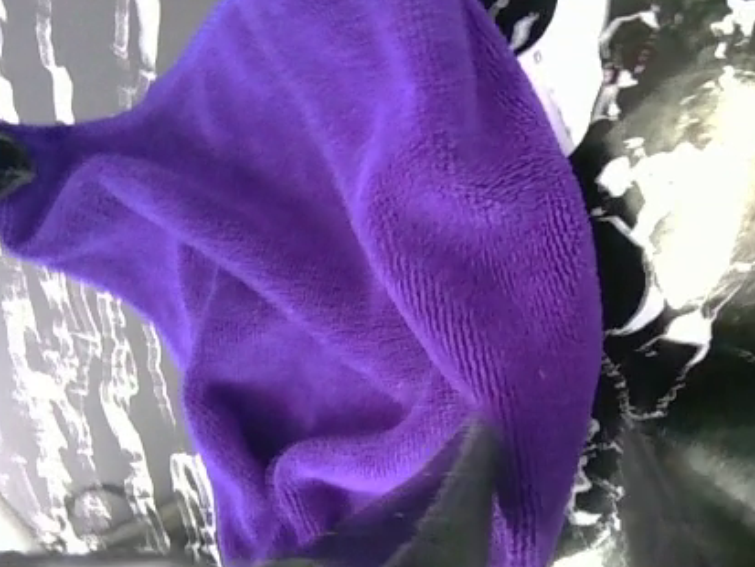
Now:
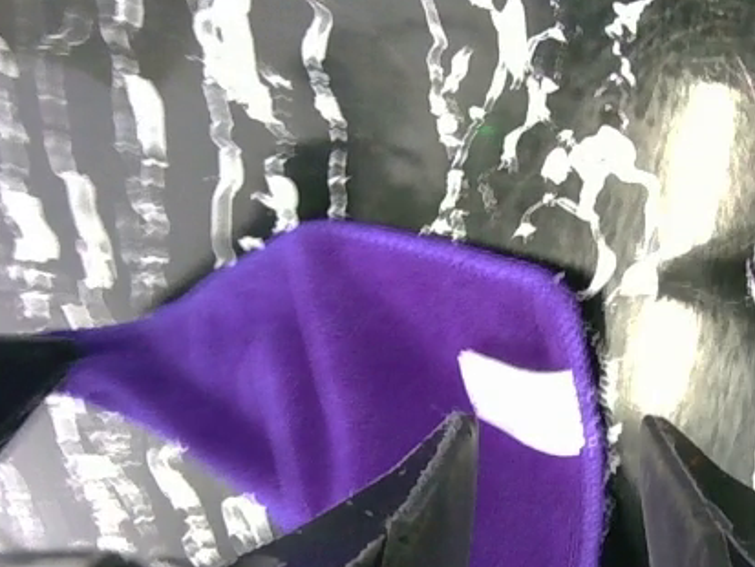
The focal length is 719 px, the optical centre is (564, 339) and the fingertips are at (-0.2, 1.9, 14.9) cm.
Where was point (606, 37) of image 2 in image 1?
[710, 35]
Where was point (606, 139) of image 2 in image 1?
[682, 159]
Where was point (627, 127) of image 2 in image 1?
[712, 149]
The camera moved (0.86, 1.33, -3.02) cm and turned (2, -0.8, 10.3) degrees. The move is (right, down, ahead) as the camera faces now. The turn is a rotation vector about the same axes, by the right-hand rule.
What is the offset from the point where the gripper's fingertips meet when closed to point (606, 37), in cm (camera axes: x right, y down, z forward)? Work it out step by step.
Match in image 1: (710, 35)
Lens distortion: small
Without the rotation = (710, 35) rotated by (-2, 0.8, -10.3) degrees = (664, 42)
Disparity in x = 664 - 606 = 58 px
Pixels from centre = 664 - 564 = 100 px
Depth = (focal length * move right - pixels from centre * move ahead) / disparity = (719 * 0.86 - 100 * (-3.02)) / 58 = (618.34 - (-302)) / 58 = 920.34 / 58 = 15.9 cm
Right of the camera = (x - centre x) * depth / focal length = (606 - 564) * 15.9 / 719 = 0.9 cm
Down from the camera = (y - centre y) * depth / focal length = (37 - 339) * 15.9 / 719 = -6.7 cm
From the fingertips = (right, down, depth) - fingertips = (0.9, -6.7, 15.9) - (-0.2, 1.9, 14.9) = (1.1, -8.6, 1.0) cm
Between the fingers? no
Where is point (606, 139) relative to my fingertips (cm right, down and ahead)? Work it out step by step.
Match in image 1: (682, 159)
Lens distortion: small
Without the rotation = (682, 159) rotated by (-2, 0.8, -10.3) degrees = (660, 166)
Disparity in x = 660 - 606 = 54 px
Pixels from centre = 660 - 564 = 96 px
Depth = (focal length * move right - pixels from centre * move ahead) / disparity = (719 * 0.86 - 96 * (-3.02)) / 54 = (618.34 - (-289.92)) / 54 = 908.26 / 54 = 16.8 cm
Right of the camera = (x - centre x) * depth / focal length = (606 - 564) * 16.8 / 719 = 1.0 cm
Down from the camera = (y - centre y) * depth / focal length = (139 - 339) * 16.8 / 719 = -4.7 cm
From the fingertips = (right, down, depth) - fingertips = (1.0, -4.7, 16.8) - (-0.2, 1.9, 14.9) = (1.2, -6.6, 1.9) cm
Between the fingers? no
